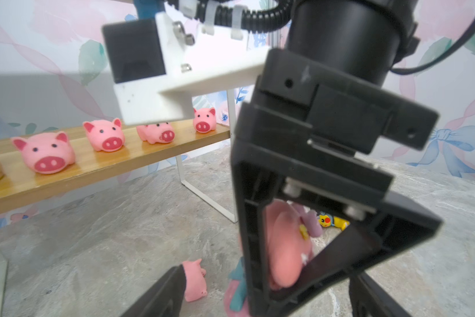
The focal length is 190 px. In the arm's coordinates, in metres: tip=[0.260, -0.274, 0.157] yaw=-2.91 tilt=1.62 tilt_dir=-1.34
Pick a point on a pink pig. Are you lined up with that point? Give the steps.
Pink pig: at (46, 150)
Where the gripper would land if lowered straight down: (266, 273)
Error right in the image ≈ -0.188 m
Error up in the image ≈ 0.090 m
Image right, in the arm's axes = (cos(yaw), sin(yaw)) = (cos(-2.91), sin(-2.91)) = (-0.973, -0.230)
Image up, in the arm's axes = (-sin(yaw), cos(yaw)) = (0.230, -0.973)
Move = error right × image right + error up × image up = -0.188 × (-0.973, -0.230) + 0.090 × (0.230, -0.973) = (0.204, -0.044) m
Goal = tip + move = (0.260, -0.274) + (0.204, -0.044) = (0.464, -0.318) m
Length of the move = √(0.204² + (-0.044)²) = 0.209 m
Lined up (within 0.02 m)? 0.209 ≥ 0.02, so no
